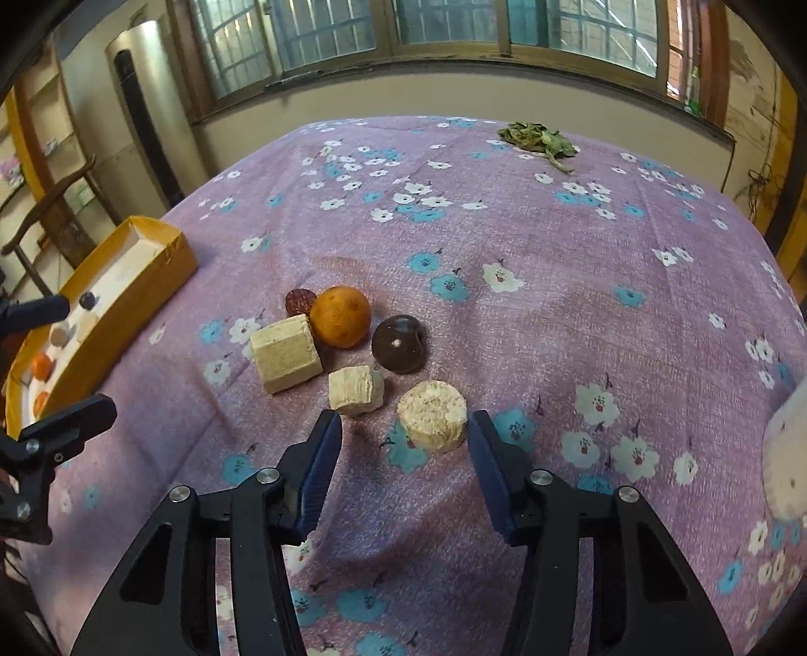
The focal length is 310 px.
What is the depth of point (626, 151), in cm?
32.7
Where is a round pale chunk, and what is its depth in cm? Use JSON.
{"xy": [431, 421], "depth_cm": 11.9}
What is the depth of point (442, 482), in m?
0.12
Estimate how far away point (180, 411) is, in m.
0.15
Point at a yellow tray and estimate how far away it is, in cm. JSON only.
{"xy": [167, 265], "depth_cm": 21.2}
